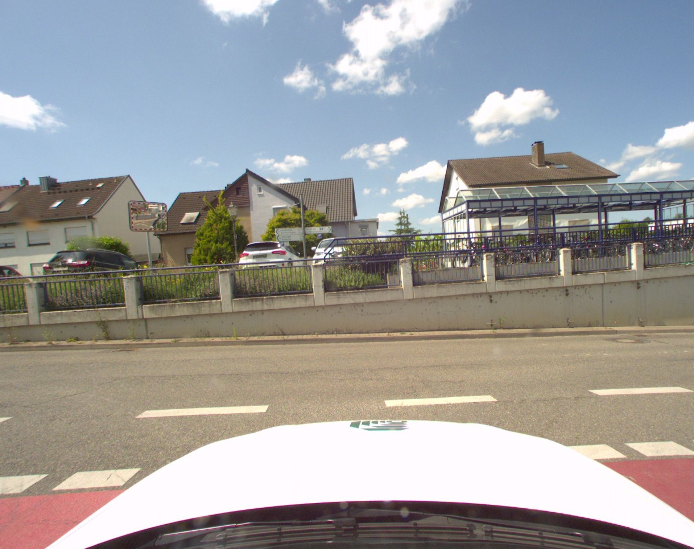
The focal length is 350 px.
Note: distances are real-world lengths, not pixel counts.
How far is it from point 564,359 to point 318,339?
5967 mm

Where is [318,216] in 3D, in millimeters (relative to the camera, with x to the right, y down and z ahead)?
(-1977, -4085, 25739)

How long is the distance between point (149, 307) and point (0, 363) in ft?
9.87

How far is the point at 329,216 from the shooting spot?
3023 centimetres

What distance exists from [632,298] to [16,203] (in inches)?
1966

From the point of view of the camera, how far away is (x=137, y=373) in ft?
21.7

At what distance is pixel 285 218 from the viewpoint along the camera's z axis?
953 inches

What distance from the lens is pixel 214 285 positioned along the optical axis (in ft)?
34.9

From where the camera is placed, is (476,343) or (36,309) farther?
(36,309)

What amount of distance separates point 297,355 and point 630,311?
1064 centimetres

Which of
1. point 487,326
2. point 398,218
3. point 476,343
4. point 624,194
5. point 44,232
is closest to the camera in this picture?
point 476,343

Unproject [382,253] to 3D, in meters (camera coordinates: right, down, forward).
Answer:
(1.14, -0.62, 10.78)

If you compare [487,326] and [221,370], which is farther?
[487,326]

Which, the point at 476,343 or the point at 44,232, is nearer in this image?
the point at 476,343

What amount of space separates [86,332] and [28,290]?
9.17ft

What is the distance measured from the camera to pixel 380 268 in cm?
1079

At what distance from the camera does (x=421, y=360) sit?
7.15 metres

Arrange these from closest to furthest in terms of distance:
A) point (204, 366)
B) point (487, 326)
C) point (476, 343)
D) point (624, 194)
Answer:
point (204, 366) < point (476, 343) < point (487, 326) < point (624, 194)

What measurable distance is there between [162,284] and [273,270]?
10.6ft

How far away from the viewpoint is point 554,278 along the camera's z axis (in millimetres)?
10420

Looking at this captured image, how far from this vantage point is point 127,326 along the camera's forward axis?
33.4 ft

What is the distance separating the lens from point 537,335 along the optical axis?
1000cm

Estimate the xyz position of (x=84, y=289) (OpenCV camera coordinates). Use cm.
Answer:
(-750, 44, 1075)
